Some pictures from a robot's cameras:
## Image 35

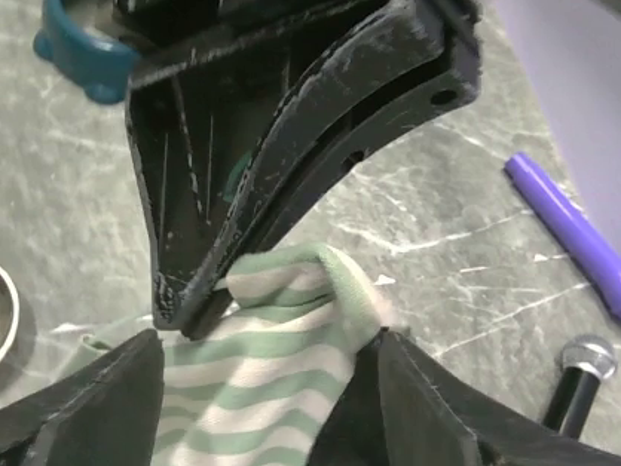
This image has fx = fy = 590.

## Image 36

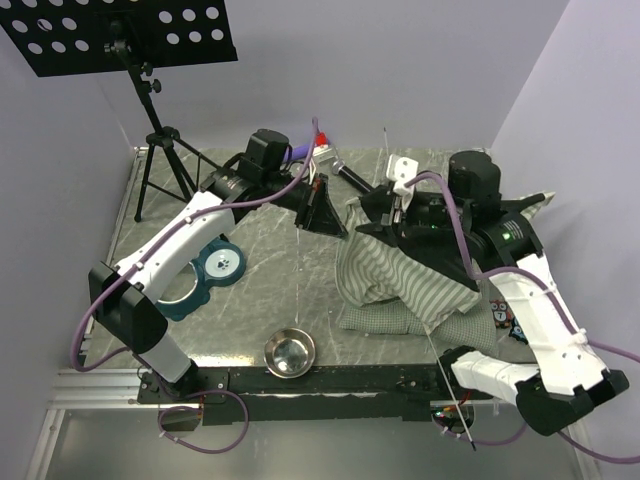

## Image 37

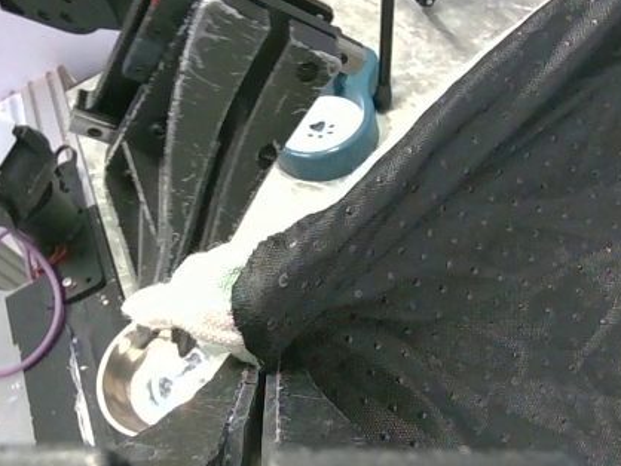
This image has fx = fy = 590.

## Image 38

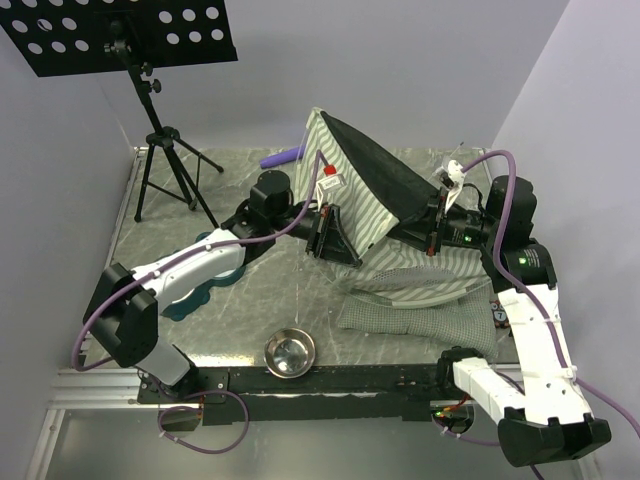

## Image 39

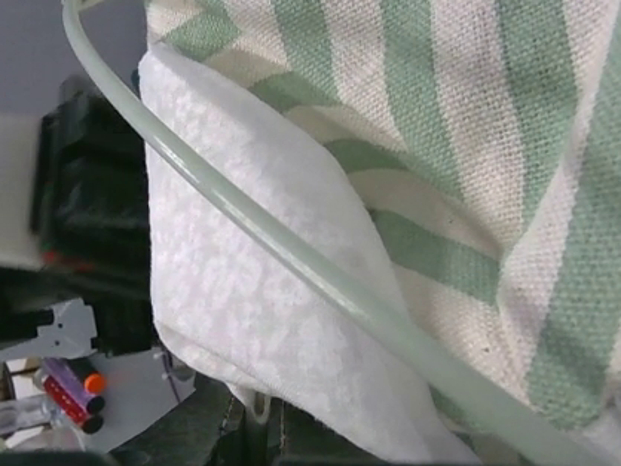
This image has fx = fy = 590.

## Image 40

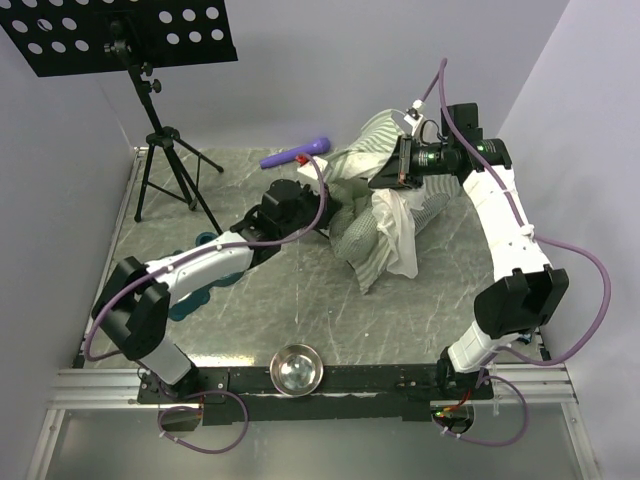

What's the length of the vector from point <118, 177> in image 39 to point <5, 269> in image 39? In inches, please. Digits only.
3.6
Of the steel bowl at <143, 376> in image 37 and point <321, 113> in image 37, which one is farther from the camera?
point <321, 113> in image 37
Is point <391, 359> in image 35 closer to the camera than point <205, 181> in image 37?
yes
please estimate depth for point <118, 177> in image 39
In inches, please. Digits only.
8.5
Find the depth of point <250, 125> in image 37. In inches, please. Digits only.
8.0
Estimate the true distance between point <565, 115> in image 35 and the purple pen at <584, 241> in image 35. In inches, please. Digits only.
6.9
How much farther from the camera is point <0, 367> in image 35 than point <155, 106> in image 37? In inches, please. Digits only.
9.4
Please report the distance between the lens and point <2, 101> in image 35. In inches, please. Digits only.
21.8
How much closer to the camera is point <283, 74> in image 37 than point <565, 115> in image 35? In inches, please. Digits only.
21.2
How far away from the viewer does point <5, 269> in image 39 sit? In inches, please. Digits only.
10.4
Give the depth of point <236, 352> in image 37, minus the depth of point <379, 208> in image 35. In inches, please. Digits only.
-20.0
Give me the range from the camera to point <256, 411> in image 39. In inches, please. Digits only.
3.6
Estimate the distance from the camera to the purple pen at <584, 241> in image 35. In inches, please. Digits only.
25.6
